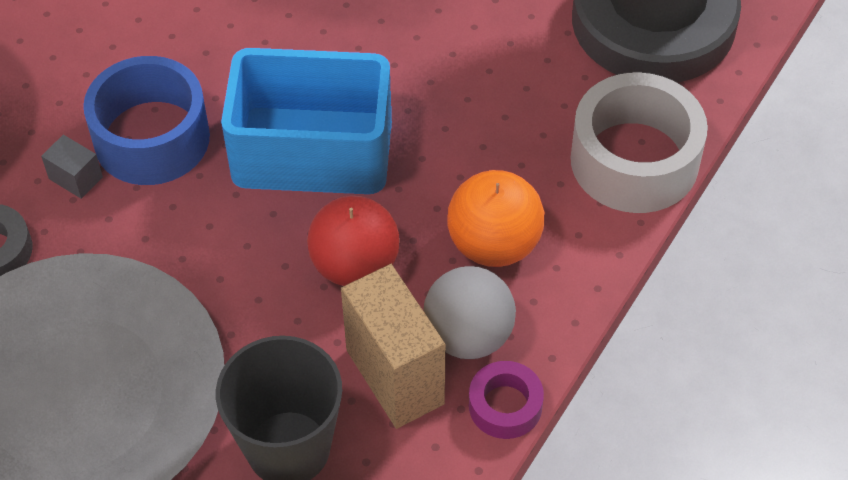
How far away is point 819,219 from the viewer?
230.2 cm

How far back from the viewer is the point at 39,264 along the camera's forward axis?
1.185 m

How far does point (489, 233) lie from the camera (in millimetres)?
1157

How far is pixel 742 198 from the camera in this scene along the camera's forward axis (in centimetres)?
232.3

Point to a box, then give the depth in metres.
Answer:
(394, 345), 1.067 metres

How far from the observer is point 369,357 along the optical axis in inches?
43.59

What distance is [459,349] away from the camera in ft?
3.687

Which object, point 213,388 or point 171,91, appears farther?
point 171,91

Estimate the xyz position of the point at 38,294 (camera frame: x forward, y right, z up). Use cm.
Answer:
(117.9, -28.6, -4.0)

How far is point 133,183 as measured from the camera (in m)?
1.251

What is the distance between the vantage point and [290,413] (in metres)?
1.132

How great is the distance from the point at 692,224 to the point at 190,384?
4.242ft

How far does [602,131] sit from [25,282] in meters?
0.466

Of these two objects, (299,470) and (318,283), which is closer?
(299,470)

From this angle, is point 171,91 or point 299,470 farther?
point 171,91

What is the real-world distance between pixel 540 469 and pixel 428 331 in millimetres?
1045

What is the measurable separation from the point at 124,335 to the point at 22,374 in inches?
3.06

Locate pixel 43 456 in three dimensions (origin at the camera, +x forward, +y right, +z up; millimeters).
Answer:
(1114, -267, -152)
